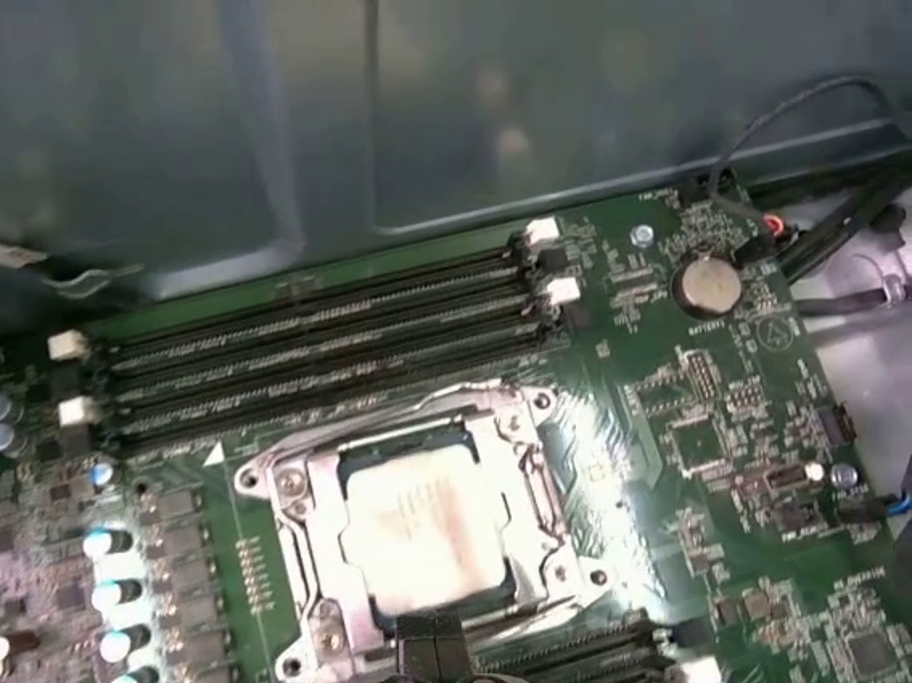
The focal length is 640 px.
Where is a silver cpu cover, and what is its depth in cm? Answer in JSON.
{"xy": [417, 507], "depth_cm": 18.7}
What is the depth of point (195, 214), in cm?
17.1
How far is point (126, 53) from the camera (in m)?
0.12
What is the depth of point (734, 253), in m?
0.22
